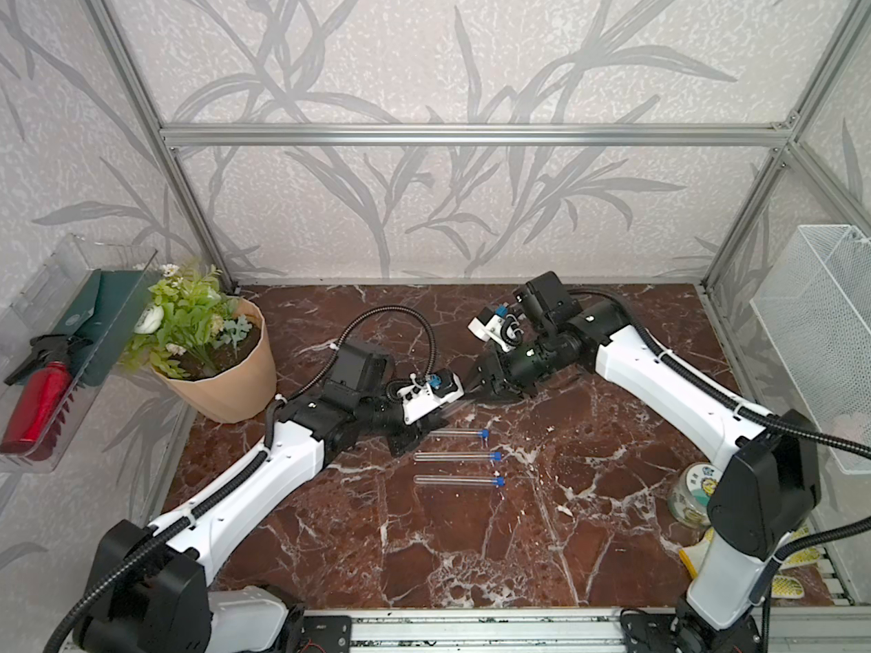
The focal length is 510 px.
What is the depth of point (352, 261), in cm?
123.3
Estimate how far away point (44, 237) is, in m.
0.718
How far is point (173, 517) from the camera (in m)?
0.447
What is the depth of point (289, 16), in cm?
82.6
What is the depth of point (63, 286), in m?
0.752
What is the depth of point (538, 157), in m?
1.022
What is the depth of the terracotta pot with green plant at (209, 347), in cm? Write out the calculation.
Edges: (180, 397), (238, 297)
True size ≈ 19.9 cm
Apparent size = √((238 − 180)² + (397 − 297)²) = 116 px
Distance = focal length × true size / apparent size = 510 × 19.9 / 116 = 87.5 cm
